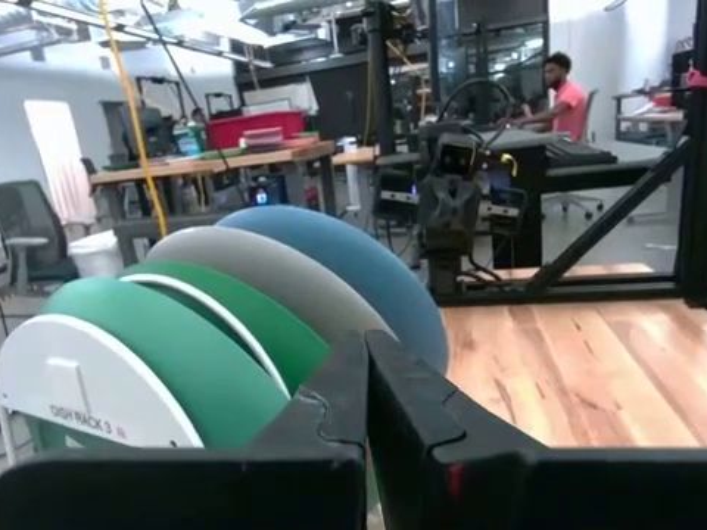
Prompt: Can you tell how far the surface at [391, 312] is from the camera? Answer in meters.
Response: Around 0.350 meters.

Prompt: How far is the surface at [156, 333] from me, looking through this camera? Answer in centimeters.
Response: Around 22.5 centimeters.

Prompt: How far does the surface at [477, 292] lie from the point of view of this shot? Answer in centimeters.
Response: Around 81.6 centimeters.

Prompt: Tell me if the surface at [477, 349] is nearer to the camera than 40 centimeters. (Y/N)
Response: N.

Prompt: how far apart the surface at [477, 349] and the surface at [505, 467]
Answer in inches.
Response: Around 25.4 inches.

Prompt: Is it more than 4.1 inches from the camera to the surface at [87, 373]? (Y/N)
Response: Y.

